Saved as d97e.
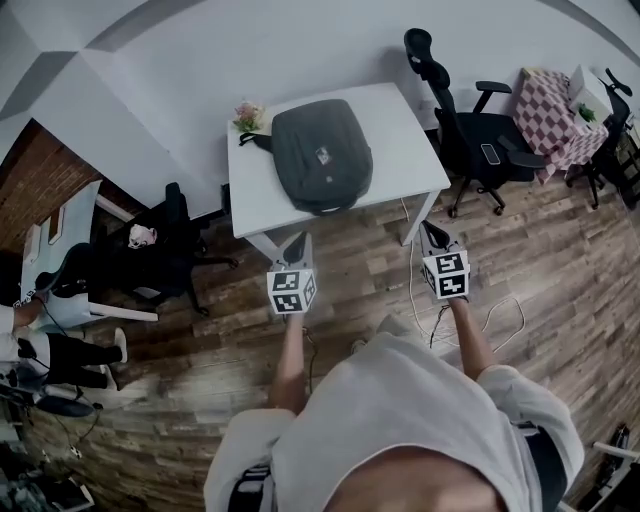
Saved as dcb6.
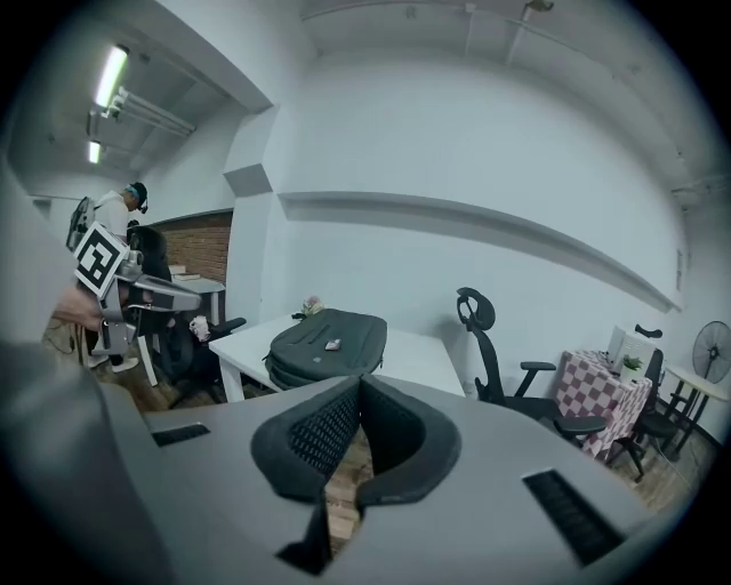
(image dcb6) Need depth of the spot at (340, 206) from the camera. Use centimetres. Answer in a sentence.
The depth is 116cm.
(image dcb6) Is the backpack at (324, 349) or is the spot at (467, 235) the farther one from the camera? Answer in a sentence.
The spot at (467, 235) is further.
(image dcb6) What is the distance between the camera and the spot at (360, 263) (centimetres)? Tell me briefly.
Depth: 118cm.
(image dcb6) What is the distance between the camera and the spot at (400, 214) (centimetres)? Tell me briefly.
About 110cm from the camera.
